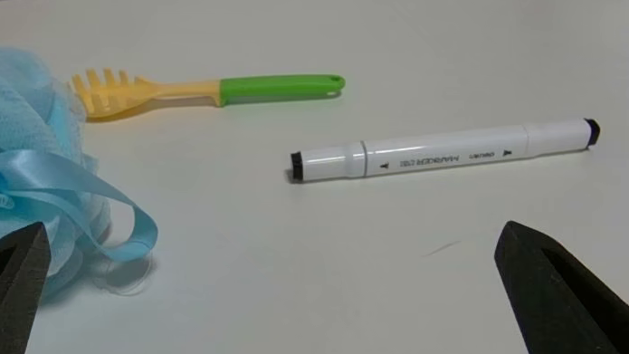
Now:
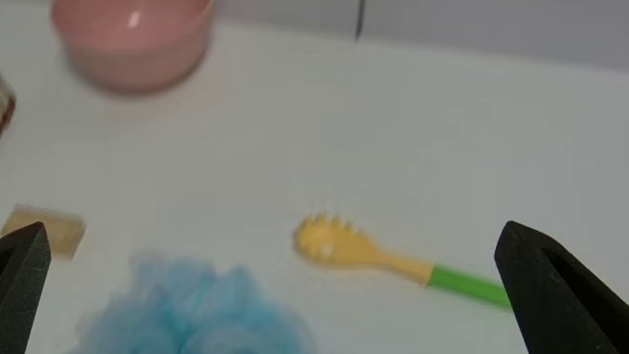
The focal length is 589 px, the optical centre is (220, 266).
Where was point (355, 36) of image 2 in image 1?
out of view
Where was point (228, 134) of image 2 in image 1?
out of view
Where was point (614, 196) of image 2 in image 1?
[378, 13]
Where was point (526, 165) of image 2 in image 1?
[292, 14]
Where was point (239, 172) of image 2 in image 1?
hidden
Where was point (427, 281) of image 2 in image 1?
[219, 98]
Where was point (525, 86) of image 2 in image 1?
out of view
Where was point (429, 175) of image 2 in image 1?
[202, 40]
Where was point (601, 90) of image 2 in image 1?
out of view
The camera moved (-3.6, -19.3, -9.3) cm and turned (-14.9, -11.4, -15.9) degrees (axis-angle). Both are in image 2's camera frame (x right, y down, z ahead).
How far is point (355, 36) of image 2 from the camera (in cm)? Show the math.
Match in image 1: out of view, so can't triangulate
Depth ≈ 57.1 cm
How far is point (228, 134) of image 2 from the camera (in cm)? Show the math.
Match in image 1: out of view, so can't triangulate
Depth ≈ 51.9 cm
